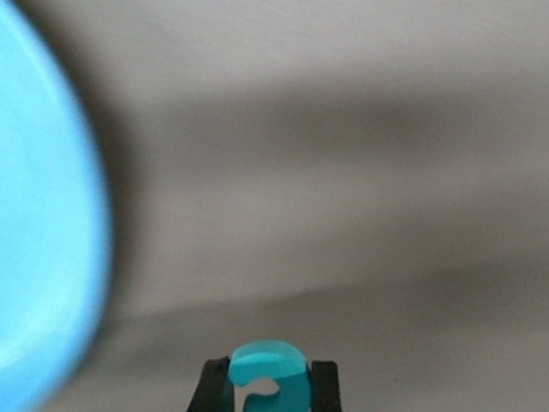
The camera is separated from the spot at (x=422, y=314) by 20.2 cm.
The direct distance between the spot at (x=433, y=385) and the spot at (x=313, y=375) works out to 8.2 cm.
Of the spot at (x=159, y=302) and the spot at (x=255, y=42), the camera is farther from the spot at (x=159, y=302).
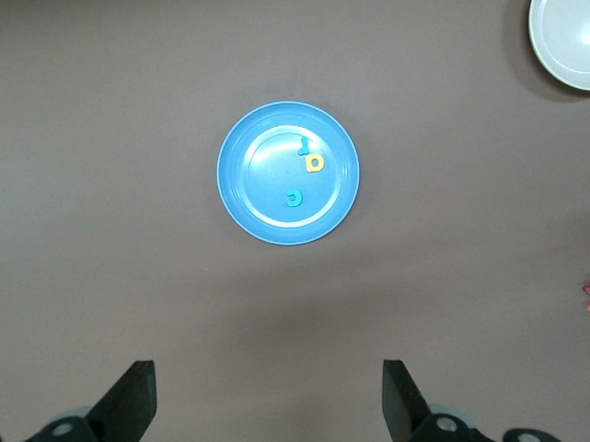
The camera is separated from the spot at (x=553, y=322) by 57.1 cm.
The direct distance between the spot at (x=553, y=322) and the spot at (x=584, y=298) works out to 5.6 cm.
